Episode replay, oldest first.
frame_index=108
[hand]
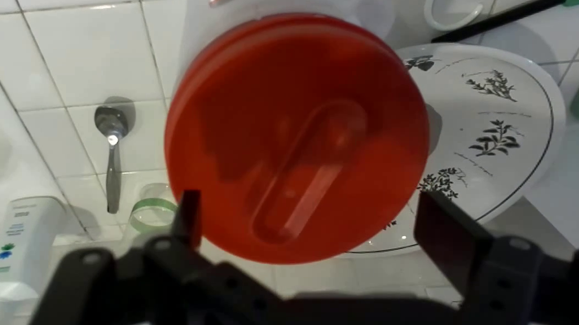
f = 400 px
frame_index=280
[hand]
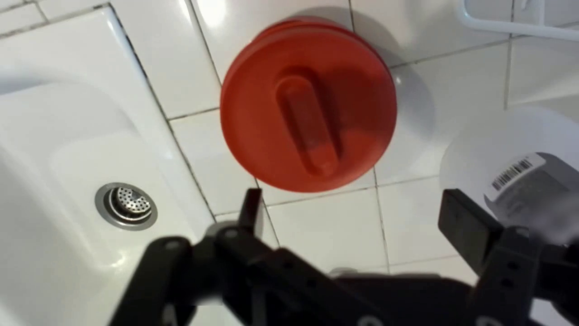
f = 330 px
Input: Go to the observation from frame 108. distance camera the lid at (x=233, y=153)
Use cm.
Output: 17.0 cm from the camera.
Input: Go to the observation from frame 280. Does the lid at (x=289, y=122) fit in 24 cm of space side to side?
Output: Yes
